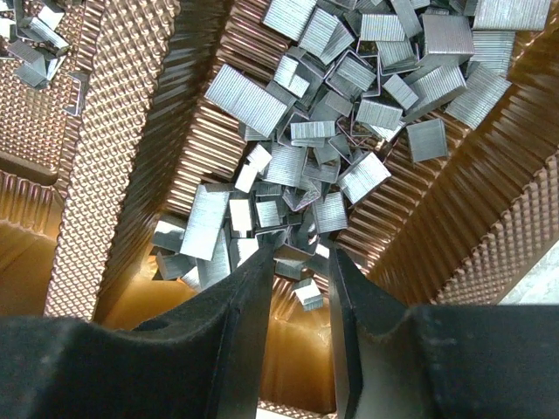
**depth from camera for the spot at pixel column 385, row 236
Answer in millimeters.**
154 mm.

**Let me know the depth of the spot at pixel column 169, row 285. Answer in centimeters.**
16.4 cm.

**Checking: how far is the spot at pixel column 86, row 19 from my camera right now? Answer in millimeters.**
129 mm.

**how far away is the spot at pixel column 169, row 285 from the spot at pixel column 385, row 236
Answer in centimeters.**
9.3 cm.

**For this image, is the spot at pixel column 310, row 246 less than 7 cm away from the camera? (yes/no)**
No.

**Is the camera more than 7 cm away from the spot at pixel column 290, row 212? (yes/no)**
Yes.

